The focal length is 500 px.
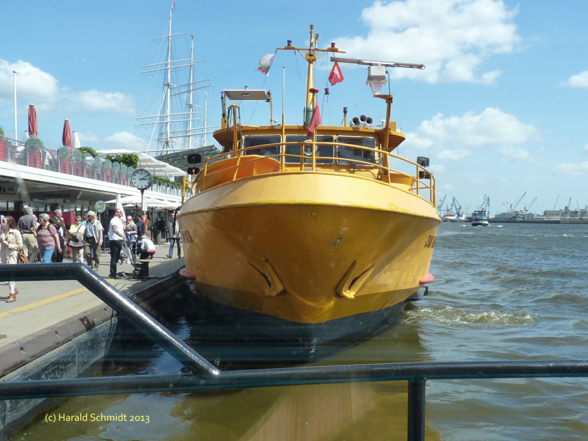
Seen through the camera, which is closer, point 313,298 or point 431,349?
point 313,298

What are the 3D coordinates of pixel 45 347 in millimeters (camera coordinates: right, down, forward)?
(-2529, 1289, 5070)

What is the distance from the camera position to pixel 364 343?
25.3ft

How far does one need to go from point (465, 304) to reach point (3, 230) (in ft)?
34.7

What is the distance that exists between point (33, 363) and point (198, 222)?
278 cm

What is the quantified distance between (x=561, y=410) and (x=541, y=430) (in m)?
0.69

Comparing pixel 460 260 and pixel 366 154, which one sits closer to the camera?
pixel 366 154

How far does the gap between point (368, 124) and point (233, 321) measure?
431 cm

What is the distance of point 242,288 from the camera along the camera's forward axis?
256 inches

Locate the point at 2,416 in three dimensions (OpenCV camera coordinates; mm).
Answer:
(-2382, 1603, 4070)

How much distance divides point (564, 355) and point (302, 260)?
5.15 metres

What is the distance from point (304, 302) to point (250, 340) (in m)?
1.59

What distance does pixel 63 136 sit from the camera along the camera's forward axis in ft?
100

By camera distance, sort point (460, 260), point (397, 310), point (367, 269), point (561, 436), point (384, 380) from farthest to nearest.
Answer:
1. point (460, 260)
2. point (397, 310)
3. point (367, 269)
4. point (561, 436)
5. point (384, 380)

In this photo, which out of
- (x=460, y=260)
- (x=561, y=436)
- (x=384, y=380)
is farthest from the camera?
(x=460, y=260)

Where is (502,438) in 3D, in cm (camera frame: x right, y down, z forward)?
(196, 205, 467)

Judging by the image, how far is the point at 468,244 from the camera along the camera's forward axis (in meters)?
42.1

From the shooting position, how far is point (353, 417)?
4902 mm

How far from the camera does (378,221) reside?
18.8ft

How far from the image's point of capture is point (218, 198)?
20.5ft

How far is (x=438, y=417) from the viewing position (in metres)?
5.32

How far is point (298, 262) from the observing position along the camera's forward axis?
571 cm

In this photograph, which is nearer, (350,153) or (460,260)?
(350,153)
